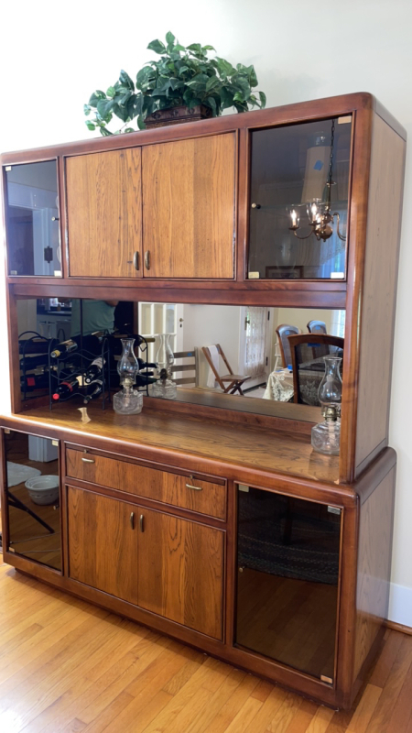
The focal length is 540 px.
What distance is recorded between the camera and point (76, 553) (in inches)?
95.3

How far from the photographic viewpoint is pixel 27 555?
104 inches

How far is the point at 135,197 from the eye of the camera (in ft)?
7.09

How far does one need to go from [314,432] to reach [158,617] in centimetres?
98

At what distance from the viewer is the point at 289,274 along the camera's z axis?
1.85m

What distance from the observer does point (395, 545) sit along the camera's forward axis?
2.29m

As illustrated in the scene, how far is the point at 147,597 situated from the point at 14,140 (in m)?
2.61

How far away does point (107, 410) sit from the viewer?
2668 mm

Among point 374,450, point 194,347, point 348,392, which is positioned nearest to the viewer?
point 348,392

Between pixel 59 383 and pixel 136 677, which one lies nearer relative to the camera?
pixel 136 677

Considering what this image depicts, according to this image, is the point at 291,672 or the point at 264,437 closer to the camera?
the point at 291,672

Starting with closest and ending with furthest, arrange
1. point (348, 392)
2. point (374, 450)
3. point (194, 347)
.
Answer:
1. point (348, 392)
2. point (374, 450)
3. point (194, 347)

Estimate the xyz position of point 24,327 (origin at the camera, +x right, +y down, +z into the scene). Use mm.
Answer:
(-910, -195, 2713)

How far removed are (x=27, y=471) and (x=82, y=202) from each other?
1.28 metres

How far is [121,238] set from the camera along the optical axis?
222 cm

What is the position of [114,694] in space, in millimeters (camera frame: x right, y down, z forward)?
(-328, 1180, 1954)

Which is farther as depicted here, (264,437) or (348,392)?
(264,437)

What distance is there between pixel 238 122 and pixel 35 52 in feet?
5.91

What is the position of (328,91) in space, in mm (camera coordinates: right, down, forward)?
(495, -1115, 2195)

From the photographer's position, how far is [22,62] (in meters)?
3.08

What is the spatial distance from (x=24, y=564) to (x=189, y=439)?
45.5 inches

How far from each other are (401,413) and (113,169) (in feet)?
5.04

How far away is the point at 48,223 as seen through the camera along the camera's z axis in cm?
245
